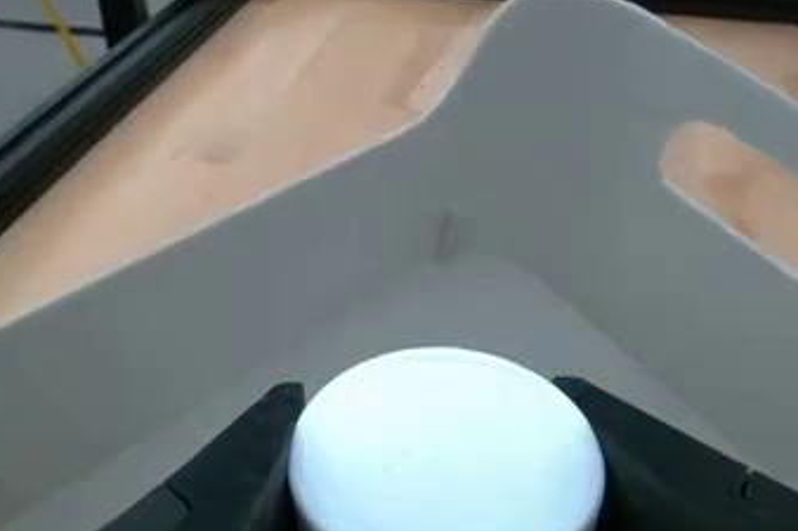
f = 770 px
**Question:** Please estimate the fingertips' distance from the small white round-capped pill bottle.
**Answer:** 2.8 centimetres

